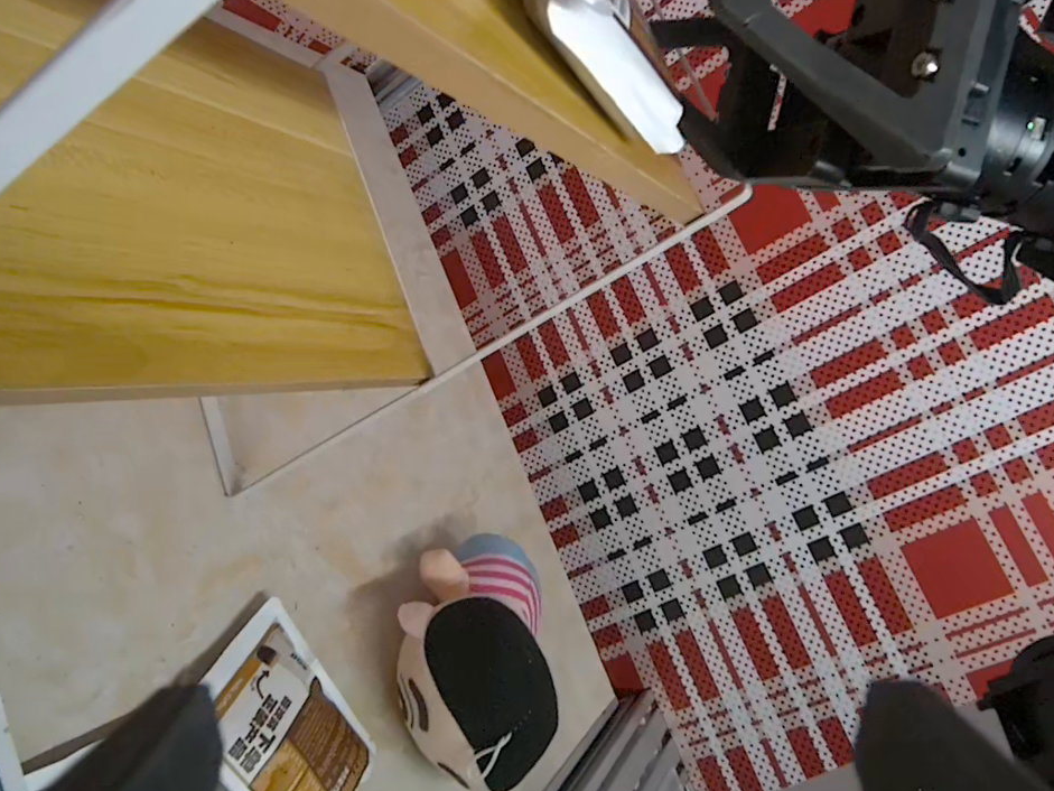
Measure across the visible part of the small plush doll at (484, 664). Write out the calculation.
True span ≈ 9.5 cm
Opposite edges: (397, 678), (544, 656)
Span in pixels = √((544 - 397)² + (678 - 656)²) = 149 px
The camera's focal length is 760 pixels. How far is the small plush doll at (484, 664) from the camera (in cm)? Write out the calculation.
Distance from the camera = focal length × true span / span in pixels = 760 × 9.5 / 149 = 48.5 cm
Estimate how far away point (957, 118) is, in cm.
21.9
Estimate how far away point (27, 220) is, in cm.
25.6
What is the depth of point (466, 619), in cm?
50.1
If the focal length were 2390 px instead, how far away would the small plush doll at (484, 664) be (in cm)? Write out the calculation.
Distance from the camera = focal length × true span / span in pixels = 2390 × 9.5 / 149 = 152.4 cm
